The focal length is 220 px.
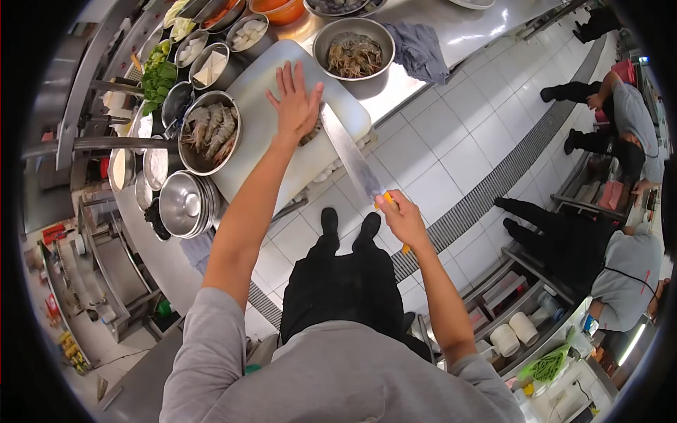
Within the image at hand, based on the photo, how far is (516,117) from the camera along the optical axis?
43.14 inches

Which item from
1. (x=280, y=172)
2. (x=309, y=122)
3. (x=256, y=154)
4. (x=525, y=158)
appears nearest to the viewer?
(x=280, y=172)

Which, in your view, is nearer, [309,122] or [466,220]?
[309,122]

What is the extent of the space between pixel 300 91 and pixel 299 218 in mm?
1017

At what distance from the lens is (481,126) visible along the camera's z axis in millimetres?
1166

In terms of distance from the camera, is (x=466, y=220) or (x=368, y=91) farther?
(x=466, y=220)

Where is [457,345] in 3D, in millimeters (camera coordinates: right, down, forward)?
(202, 258, 306)

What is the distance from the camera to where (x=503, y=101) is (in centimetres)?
108.1

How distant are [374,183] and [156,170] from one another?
645 millimetres

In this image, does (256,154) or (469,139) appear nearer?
(256,154)

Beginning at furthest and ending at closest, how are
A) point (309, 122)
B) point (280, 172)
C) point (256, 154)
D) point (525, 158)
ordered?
point (525, 158) → point (256, 154) → point (309, 122) → point (280, 172)

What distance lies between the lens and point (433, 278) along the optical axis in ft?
1.28

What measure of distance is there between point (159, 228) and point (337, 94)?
604mm

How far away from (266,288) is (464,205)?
4.994ft

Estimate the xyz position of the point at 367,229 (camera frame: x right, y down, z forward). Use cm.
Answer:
(11.4, 13.5, 131.4)

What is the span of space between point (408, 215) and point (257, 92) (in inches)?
17.17

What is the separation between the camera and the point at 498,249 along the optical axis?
1268 millimetres

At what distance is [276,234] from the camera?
1.35 metres

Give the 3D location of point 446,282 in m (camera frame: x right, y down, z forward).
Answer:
(0.194, 0.149, 0.382)

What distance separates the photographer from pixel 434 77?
16.26 inches

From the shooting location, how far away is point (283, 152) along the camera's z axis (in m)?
0.37

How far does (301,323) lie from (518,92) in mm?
1862

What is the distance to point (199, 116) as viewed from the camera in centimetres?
39.5
